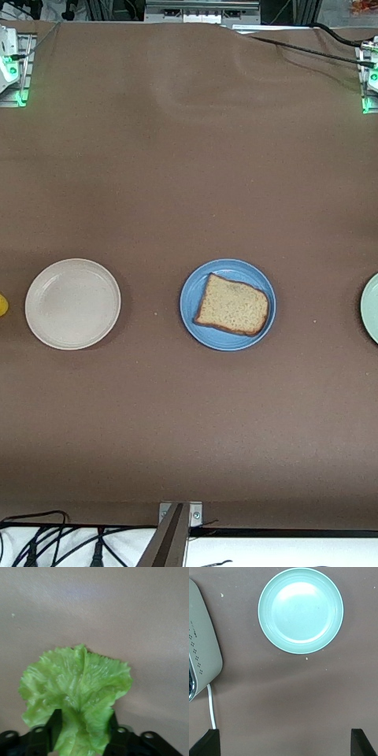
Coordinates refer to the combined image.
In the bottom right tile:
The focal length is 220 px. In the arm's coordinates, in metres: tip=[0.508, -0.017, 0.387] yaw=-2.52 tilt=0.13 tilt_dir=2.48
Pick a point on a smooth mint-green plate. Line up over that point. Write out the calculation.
Smooth mint-green plate: pixel (301, 610)
Spot straight below the gripper: (290, 642)
Offset right in the picture: about 0.030 m
Offset up in the picture: about 0.076 m
Picture right, in the arm's axes = (cos(yaw), sin(yaw)) = (cos(-2.52), sin(-2.52)) = (-0.813, -0.582)
Picture up, in the arm's axes = (-sin(yaw), cos(yaw)) = (0.582, -0.813)
Move = offset right * picture right + offset up * picture up = 0.030 * (-0.813, -0.582) + 0.076 * (0.582, -0.813) = (0.020, -0.079) m
New position = tip + move = (0.508, -0.017) + (0.020, -0.079) = (0.528, -0.096) m
Length of the move = sqrt(0.020^2 + (-0.079)^2) = 0.081 m
Lined up to begin with (within 0.02 m)? 0.081 >= 0.02, so no
